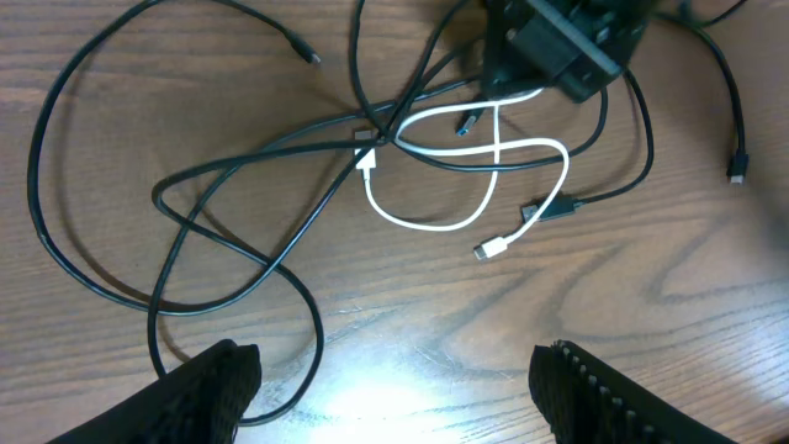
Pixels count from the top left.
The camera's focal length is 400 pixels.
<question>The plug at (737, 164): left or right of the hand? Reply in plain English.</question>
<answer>Going by the photo, right.</answer>
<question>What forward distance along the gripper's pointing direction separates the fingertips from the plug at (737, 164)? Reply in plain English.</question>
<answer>267 mm from the fingertips.</answer>
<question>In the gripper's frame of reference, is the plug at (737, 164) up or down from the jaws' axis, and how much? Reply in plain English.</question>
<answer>Shift 36 mm down.</answer>
